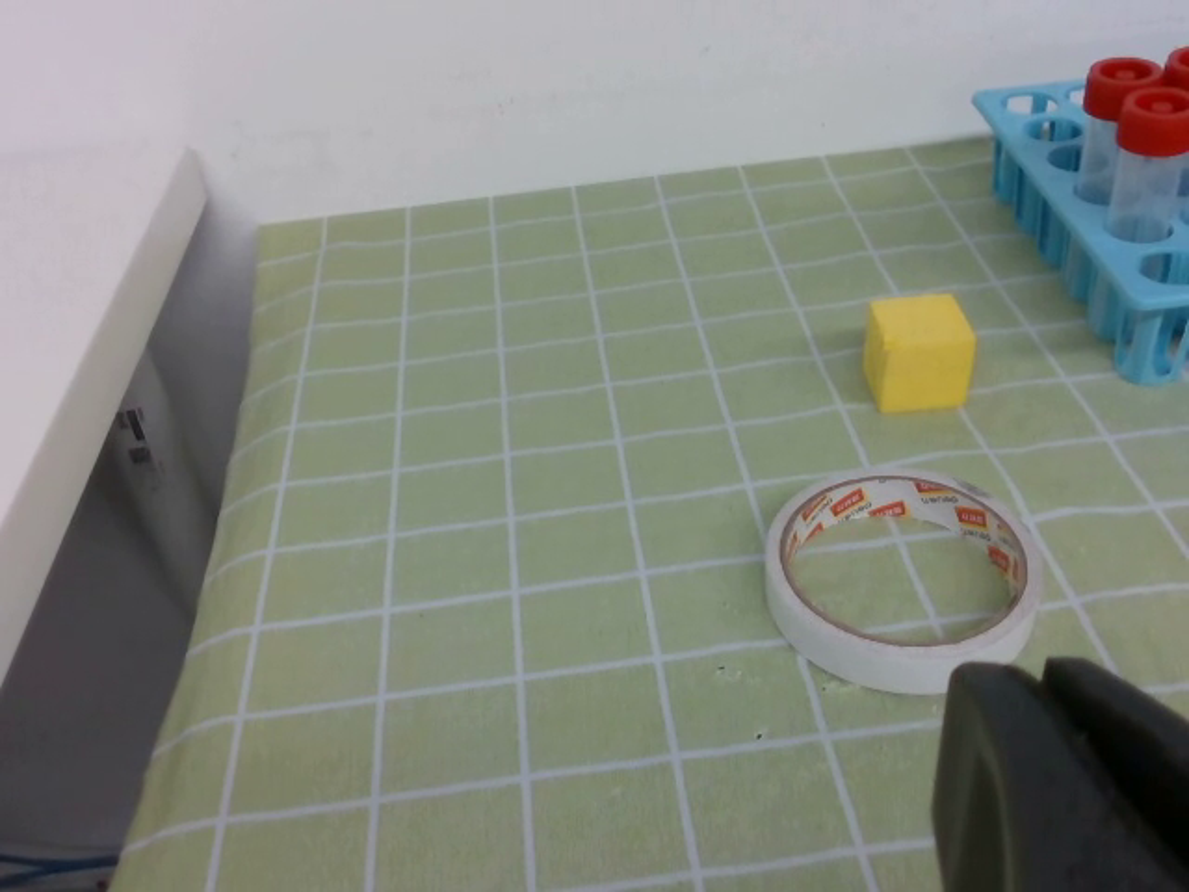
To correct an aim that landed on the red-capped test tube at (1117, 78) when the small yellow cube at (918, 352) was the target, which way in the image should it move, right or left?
Left.
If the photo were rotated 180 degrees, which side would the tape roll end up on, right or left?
Left.
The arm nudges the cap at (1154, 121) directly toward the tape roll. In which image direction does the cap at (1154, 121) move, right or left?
Left.
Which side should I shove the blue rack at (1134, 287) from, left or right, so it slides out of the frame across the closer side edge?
Left.
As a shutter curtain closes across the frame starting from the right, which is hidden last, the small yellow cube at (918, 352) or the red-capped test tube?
The small yellow cube.
